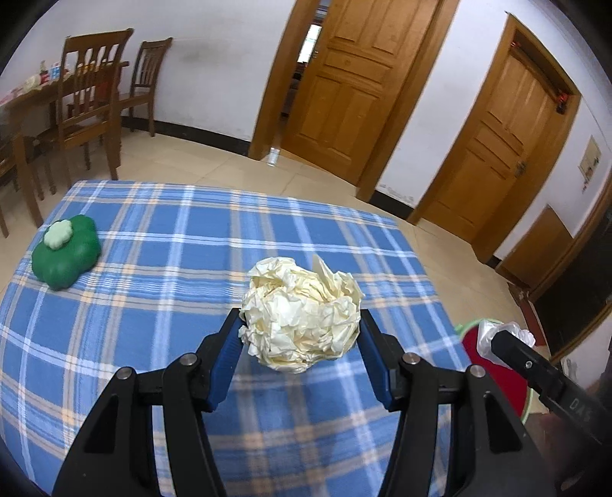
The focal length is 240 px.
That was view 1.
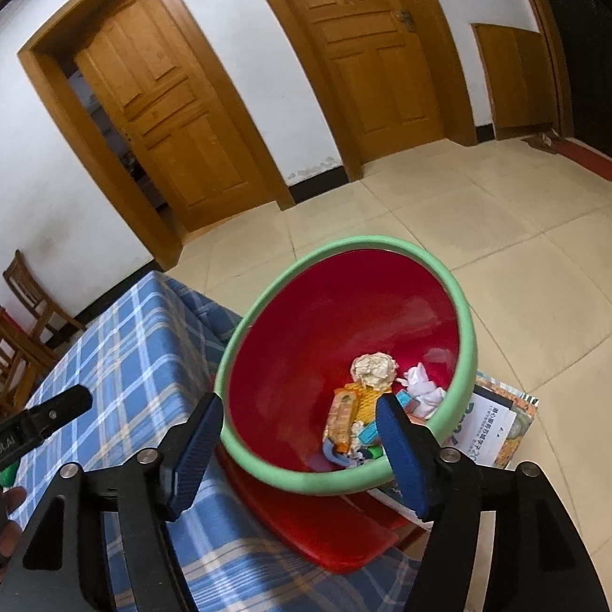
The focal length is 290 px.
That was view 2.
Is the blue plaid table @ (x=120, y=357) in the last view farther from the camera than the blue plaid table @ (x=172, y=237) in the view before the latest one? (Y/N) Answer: Y
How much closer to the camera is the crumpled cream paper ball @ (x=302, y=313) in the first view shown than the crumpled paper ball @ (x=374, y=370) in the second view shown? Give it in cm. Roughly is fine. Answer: 32 cm
